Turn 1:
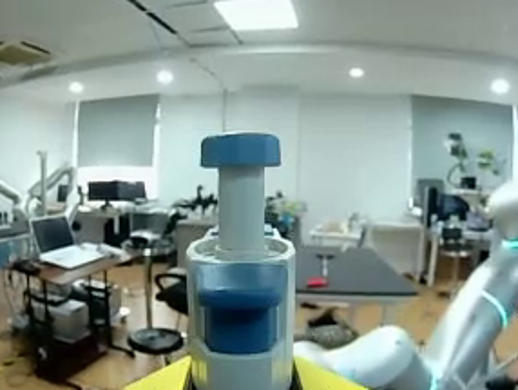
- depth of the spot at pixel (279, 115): 5.30 m
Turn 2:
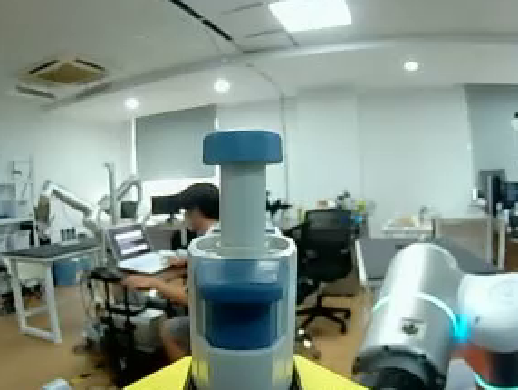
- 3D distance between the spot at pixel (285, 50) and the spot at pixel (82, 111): 3.22 m
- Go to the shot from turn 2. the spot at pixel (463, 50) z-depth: 3.42 m
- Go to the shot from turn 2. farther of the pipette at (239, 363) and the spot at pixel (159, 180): The spot at pixel (159, 180)
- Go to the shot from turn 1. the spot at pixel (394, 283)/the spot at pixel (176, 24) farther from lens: The spot at pixel (176, 24)
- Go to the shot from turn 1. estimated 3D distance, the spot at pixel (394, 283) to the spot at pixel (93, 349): 2.06 m
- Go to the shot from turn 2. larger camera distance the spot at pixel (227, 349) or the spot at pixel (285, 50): The spot at pixel (285, 50)
